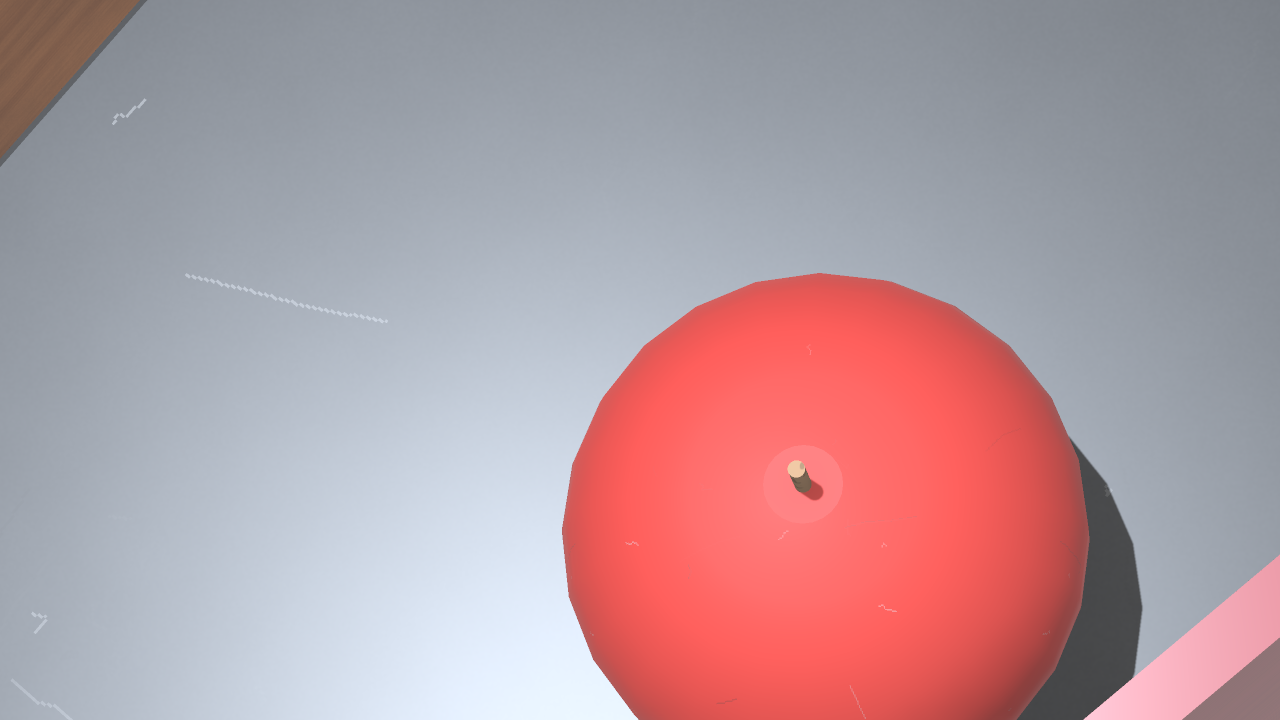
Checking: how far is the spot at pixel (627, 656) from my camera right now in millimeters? 554
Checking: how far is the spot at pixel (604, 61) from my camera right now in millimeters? 636
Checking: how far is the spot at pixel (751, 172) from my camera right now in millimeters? 628
